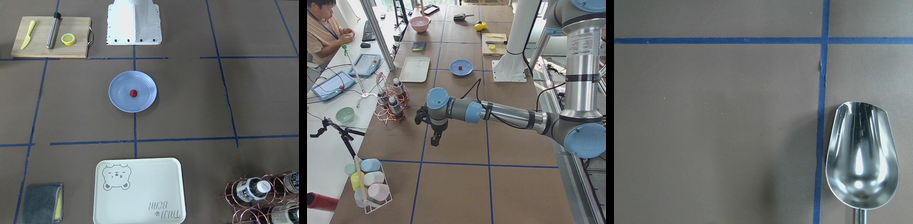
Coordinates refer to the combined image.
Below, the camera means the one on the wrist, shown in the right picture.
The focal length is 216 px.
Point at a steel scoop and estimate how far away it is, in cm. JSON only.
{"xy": [861, 158], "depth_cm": 31.3}
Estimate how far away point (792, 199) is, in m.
0.34
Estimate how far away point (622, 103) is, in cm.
36.6
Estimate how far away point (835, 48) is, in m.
0.33
